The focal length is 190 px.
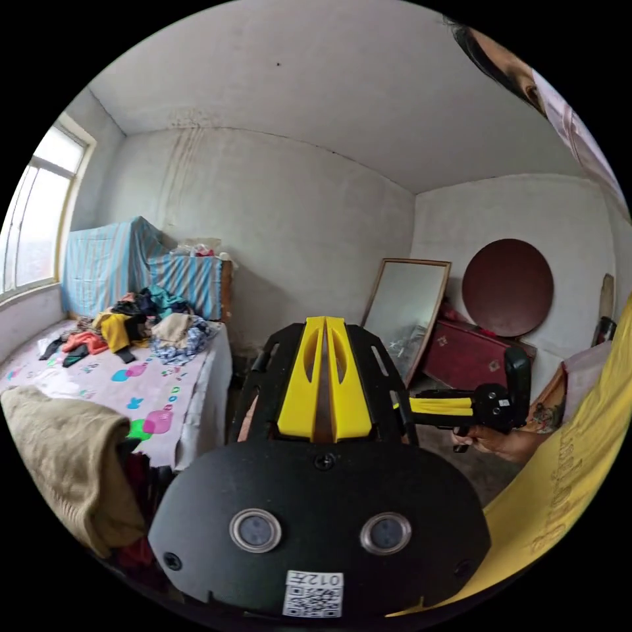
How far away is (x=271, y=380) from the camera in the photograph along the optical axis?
7.8cm

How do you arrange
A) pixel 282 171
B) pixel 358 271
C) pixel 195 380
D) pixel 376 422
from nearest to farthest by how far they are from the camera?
pixel 376 422, pixel 195 380, pixel 282 171, pixel 358 271

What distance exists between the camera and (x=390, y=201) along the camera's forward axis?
8.028 ft

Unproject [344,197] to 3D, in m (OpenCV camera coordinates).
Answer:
(0.361, -1.654, 2.161)

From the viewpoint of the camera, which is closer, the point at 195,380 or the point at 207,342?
the point at 195,380

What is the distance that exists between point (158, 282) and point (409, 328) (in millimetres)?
2663

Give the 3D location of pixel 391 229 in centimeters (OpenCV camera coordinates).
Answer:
(114.9, -143.4, 256.9)

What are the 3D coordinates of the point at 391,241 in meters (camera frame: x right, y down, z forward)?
(1.149, -1.249, 2.619)

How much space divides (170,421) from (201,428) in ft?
0.40

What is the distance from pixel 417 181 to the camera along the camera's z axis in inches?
87.80

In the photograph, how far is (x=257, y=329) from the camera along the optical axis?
2196 mm

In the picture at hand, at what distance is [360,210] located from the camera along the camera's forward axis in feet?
7.54

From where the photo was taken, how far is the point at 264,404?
2.68 inches

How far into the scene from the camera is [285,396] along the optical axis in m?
0.07

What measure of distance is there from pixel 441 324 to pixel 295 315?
1756mm

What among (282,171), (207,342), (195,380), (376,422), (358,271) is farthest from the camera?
(358,271)

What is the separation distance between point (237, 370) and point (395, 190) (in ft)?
11.31

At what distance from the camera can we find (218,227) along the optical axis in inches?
67.29

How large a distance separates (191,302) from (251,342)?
936 mm

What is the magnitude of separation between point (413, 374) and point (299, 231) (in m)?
2.14

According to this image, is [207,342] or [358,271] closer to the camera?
[207,342]

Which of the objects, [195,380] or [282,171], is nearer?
[195,380]

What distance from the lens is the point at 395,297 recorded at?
2.35 metres
